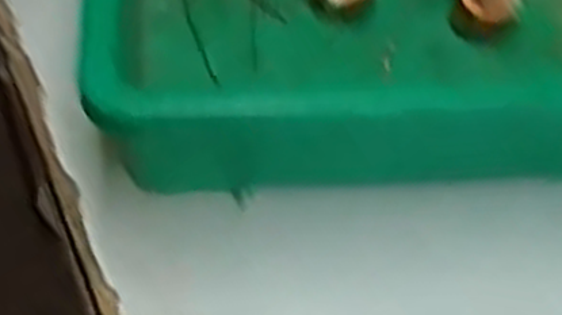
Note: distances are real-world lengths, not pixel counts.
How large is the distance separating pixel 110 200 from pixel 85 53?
0.064 metres

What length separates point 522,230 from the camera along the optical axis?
34.3cm

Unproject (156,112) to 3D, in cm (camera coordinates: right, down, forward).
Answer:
(-3.5, -1.2, 29.9)

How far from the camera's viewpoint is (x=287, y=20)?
0.403 metres

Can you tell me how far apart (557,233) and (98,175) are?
0.500 ft

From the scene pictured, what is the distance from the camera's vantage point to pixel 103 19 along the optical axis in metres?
0.318

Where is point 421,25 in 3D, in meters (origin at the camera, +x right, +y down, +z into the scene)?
(0.052, -0.049, 0.400)

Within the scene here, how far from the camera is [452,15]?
401mm

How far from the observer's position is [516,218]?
13.55 inches

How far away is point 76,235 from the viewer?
34.8 cm

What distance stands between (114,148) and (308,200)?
70mm

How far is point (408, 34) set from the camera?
1.308ft

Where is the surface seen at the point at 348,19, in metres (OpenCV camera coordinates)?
(0.025, -0.051, 0.399)

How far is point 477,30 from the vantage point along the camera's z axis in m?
0.397

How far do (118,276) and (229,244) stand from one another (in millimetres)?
37

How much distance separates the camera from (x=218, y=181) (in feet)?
1.158
